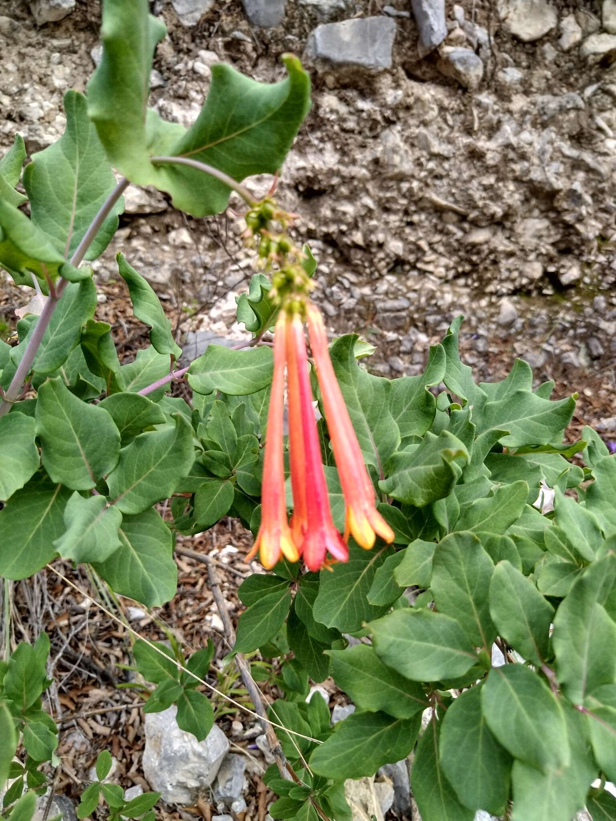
Q1. wondering how long the red tubular flower at [311, 462] is
Answer in centimetres. Tell me briefly.
A1. 5.2 cm, roughly.

Q2. Before I do anything, I need to know how wide the green leaf at [71, 184] is. Answer in centimetres. Tell me briefly.
A2. I'd estimate 2.2 cm.

Q3. Quick one: the flower cluster or the plant stem at [185, 369], which is farther out from the camera? Tell me briefly.
A3. My answer is the plant stem.

Q4. At what distance from the camera does the red tubular flower at [311, 462] appear in centimetres? Tell me briefly.
A4. I'd say 17.4 cm.

